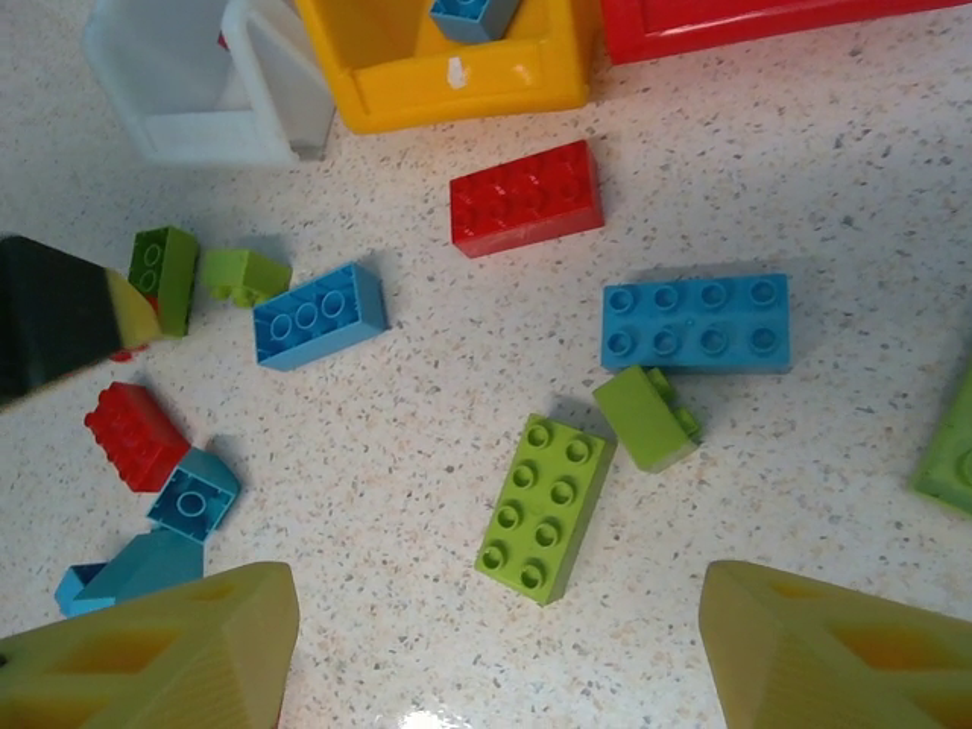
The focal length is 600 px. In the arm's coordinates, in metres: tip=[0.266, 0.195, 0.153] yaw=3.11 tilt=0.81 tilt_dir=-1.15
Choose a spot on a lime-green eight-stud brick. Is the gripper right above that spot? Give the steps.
Lime-green eight-stud brick: at (544, 508)
Spot straight below the gripper: (657, 552)
Gap right in the image ≈ -0.037 m
Gap up in the image ≈ 0.016 m
Image right, in the arm's axes = (cos(yaw), sin(yaw)) = (cos(3.11), sin(3.11)) = (-1.000, 0.032)
Image up, in the arm's axes = (-sin(yaw), cos(yaw)) = (-0.032, -1.000)
Move = gap right × image right + gap up × image up = -0.037 × (-1.000, 0.032) + 0.016 × (-0.032, -1.000) = (0.036, -0.017) m
Goal = tip + move = (0.266, 0.195) + (0.036, -0.017) = (0.302, 0.178) m
Length of the move = √(0.036² + (-0.017)²) = 0.040 m
Lined up (within 0.02 m)? 0.040 ≥ 0.02, so no
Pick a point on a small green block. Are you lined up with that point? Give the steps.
Small green block: at (649, 415)
Spot straight below the gripper: (657, 552)
Gap right in the image ≈ 0.007 m
Gap up in the image ≈ 0.045 m
Image right, in the arm's axes = (cos(yaw), sin(yaw)) = (cos(3.11), sin(3.11)) = (-1.000, 0.032)
Image up, in the arm's axes = (-sin(yaw), cos(yaw)) = (-0.032, -1.000)
Move = gap right × image right + gap up × image up = 0.007 × (-1.000, 0.032) + 0.045 × (-0.032, -1.000) = (-0.008, -0.045) m
Goal = tip + move = (0.266, 0.195) + (-0.008, -0.045) = (0.258, 0.150) m
Length of the move = √((-0.008)² + (-0.045)²) = 0.046 m
Lined up (within 0.02 m)? 0.046 ≥ 0.02, so no
